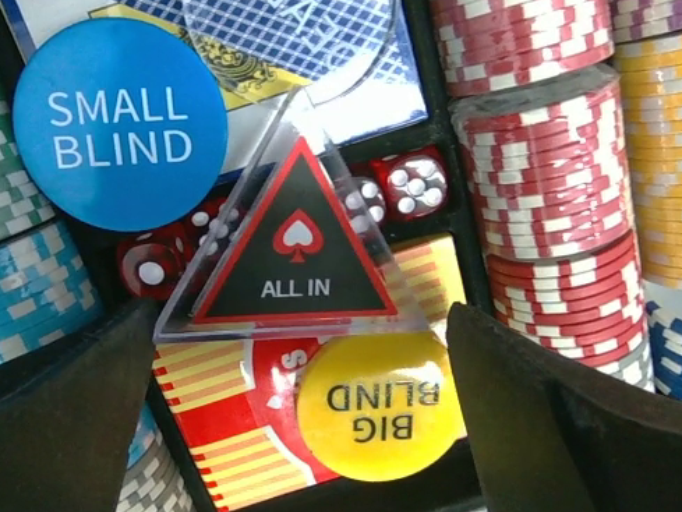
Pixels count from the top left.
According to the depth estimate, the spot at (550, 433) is 9.1 centimeters from the camera.
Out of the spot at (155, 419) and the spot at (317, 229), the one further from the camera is the spot at (155, 419).
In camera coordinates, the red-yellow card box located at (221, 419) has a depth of 15.8 centimeters.
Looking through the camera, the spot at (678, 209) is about 14.5 centimeters away.
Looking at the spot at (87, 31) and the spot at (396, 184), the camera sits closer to the spot at (87, 31).
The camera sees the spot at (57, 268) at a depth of 13.0 centimeters.
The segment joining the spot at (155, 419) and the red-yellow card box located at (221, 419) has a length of 2.0 centimeters.
